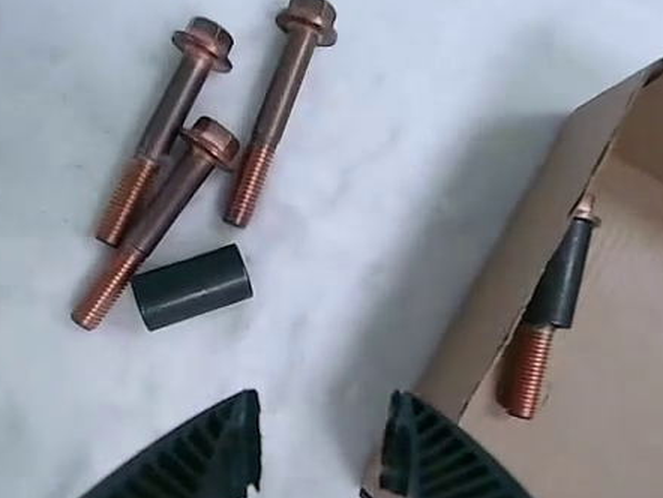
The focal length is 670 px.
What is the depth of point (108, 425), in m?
0.216
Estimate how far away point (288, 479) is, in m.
0.223
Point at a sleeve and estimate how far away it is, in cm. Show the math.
Position in the image: (194, 287)
Edges: (136, 305), (246, 269)
Size in pixels = √((246 - 136)² + (305 - 269)²) = 116 px
Physical size ≈ 3.5 cm
Distance from the camera = focal length × physical size / size in pixels = 670 × 3.5 / 116 = 20.2 cm
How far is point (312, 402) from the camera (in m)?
0.225
